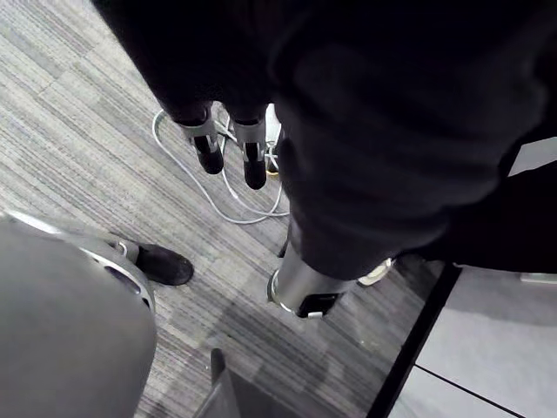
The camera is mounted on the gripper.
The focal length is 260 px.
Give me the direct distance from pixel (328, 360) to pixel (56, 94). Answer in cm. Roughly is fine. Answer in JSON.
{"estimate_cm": 86}

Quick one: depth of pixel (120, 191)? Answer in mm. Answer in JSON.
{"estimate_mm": 564}

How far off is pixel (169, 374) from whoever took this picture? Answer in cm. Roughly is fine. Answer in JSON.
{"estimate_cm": 56}

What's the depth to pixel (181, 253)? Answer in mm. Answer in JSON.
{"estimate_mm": 588}

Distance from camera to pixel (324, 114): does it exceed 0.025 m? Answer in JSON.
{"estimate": true}

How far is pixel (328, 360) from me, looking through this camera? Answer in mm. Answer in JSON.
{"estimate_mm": 667}

